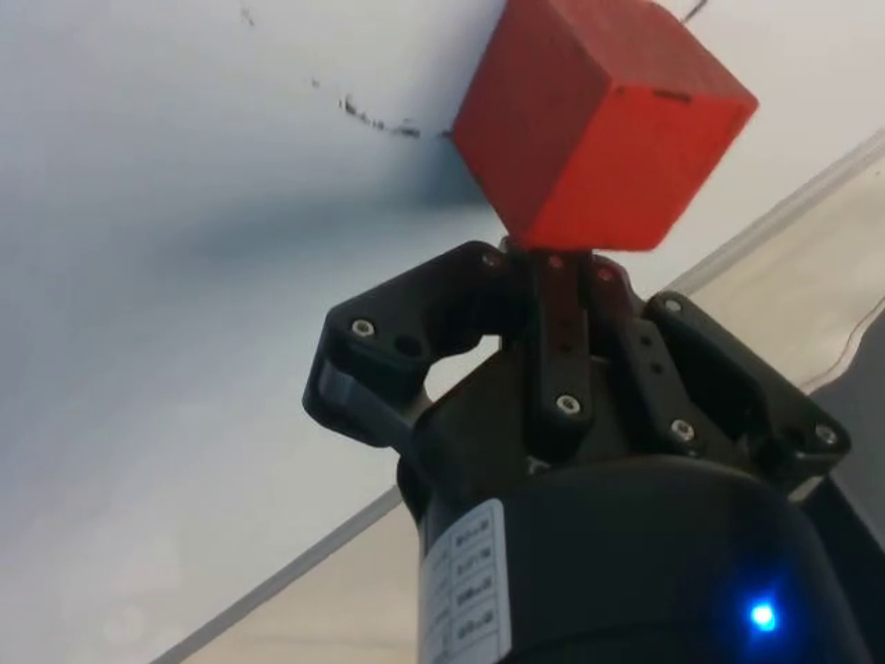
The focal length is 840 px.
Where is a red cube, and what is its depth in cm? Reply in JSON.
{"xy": [598, 118], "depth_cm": 19.1}
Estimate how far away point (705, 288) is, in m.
0.369
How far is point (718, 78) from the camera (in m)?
0.212
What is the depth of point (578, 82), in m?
0.190
